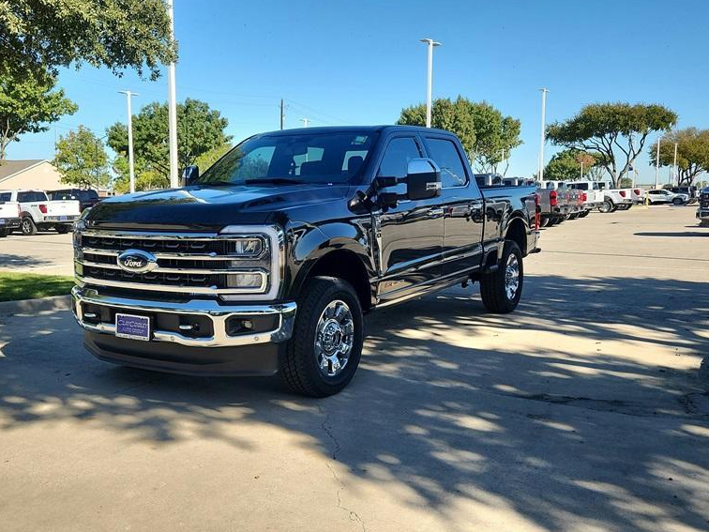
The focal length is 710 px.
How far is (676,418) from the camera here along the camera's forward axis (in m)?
4.92

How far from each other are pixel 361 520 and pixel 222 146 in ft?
198

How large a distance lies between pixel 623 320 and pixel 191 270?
5511 millimetres

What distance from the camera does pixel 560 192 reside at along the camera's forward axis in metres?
29.1

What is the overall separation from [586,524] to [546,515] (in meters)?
0.18

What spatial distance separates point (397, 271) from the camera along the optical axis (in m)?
6.16

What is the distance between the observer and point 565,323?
26.7 ft

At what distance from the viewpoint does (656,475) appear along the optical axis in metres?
3.96

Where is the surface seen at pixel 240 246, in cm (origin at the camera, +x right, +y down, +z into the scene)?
(-75, -13, 464)

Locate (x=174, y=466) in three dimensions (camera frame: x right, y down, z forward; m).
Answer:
(-1.00, 1.11, 3.91)

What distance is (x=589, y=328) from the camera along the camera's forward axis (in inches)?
308

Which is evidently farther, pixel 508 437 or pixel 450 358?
pixel 450 358

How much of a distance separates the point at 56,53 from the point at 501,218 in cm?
768

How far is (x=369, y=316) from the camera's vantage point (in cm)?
829

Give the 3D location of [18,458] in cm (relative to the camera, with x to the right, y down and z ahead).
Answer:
(-193, 110, 398)

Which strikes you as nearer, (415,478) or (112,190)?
(415,478)

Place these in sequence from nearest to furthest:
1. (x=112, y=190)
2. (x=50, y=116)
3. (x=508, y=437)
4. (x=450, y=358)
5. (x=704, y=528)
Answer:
(x=704, y=528) → (x=508, y=437) → (x=450, y=358) → (x=50, y=116) → (x=112, y=190)

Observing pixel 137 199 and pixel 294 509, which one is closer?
pixel 294 509

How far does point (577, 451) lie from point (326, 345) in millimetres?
1845

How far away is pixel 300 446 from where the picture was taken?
4268mm

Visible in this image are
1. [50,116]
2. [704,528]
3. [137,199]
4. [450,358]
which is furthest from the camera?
[50,116]

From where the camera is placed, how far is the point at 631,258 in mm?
15126

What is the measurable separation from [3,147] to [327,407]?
3779cm
